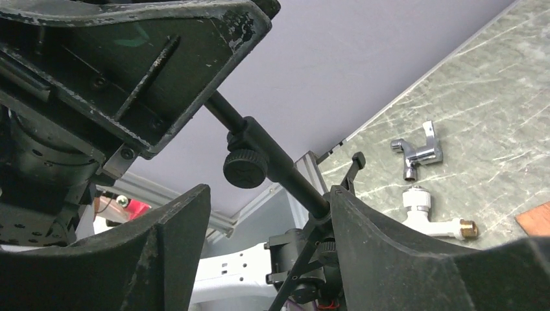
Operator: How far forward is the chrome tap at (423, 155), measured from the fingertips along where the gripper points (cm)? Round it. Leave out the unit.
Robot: 20
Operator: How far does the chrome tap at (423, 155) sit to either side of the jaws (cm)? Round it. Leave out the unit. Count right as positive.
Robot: +23
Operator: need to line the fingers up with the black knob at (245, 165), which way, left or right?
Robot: left
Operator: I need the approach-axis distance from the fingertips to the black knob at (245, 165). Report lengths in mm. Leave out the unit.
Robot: 7
